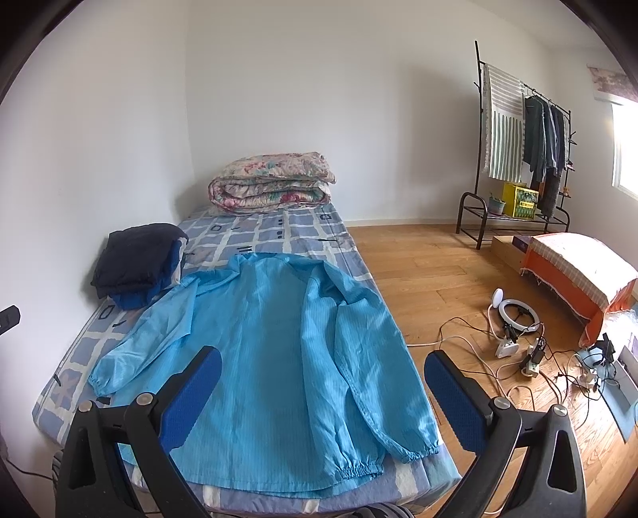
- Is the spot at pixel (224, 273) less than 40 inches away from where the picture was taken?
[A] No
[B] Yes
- B
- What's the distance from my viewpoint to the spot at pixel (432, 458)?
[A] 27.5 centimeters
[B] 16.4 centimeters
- A
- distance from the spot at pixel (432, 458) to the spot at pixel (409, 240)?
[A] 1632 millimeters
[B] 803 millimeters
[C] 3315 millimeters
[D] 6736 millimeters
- A
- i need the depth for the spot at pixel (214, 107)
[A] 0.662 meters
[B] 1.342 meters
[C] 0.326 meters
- B
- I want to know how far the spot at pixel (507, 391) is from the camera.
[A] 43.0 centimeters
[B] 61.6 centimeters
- B
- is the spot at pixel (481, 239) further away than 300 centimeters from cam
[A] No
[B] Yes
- A
